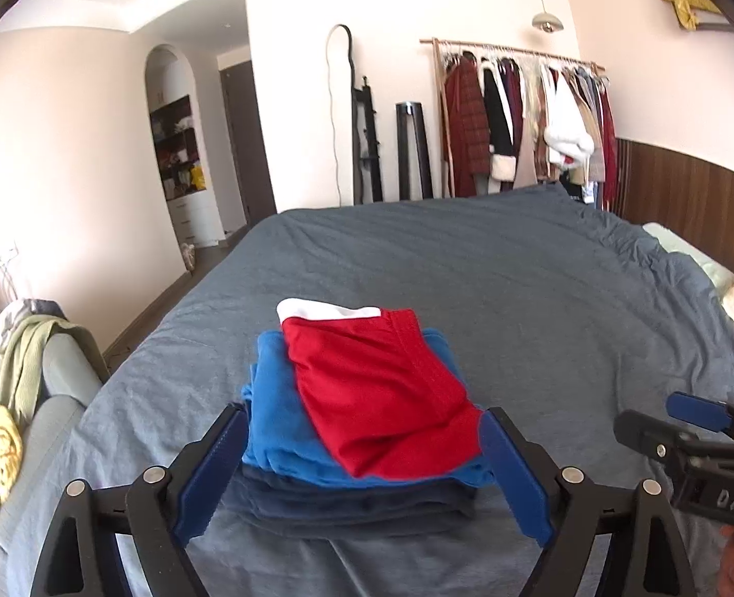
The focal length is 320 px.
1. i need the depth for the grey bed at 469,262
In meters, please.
~0.786 m.
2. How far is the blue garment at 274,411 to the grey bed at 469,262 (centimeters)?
~68.1 cm.
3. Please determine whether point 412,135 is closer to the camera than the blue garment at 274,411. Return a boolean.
False
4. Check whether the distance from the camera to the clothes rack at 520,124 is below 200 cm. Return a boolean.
True
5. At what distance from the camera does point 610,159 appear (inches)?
~46.0 in.
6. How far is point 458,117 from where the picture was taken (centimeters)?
~128.1 cm.
